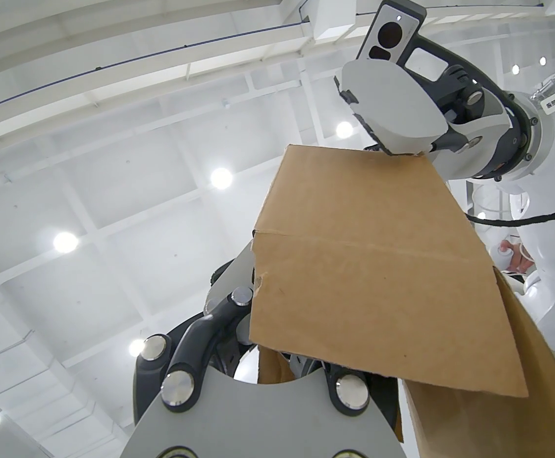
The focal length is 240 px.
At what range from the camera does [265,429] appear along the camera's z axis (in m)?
0.055

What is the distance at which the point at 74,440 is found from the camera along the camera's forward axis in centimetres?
394.9

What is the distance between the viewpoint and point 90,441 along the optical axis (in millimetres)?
4030

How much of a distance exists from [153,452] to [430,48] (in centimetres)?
27.4

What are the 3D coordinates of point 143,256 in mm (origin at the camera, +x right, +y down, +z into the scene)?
(-1904, 392, 3293)

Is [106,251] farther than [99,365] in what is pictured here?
No

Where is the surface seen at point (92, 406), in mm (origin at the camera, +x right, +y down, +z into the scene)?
(-3313, 3169, 3989)

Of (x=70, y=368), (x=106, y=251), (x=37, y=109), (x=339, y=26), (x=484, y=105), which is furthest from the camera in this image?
(x=70, y=368)

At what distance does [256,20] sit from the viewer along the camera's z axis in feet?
8.875

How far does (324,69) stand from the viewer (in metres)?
3.123

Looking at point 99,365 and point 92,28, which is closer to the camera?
point 92,28

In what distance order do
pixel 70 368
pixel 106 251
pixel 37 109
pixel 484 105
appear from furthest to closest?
pixel 70 368
pixel 106 251
pixel 37 109
pixel 484 105

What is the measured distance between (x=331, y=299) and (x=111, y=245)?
3.860 metres

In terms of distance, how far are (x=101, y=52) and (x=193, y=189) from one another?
1704 millimetres

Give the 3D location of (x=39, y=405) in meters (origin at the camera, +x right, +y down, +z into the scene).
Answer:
(-4.079, 3.036, 3.687)

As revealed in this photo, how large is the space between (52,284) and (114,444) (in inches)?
132.41

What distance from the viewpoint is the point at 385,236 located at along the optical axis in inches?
2.98

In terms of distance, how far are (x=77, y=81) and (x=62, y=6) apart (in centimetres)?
63.7

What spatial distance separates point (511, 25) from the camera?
3460 mm

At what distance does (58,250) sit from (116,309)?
45.89 inches

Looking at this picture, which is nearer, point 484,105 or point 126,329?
point 484,105

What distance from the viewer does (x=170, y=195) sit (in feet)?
10.077

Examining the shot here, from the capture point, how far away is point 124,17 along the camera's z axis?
88.10 inches
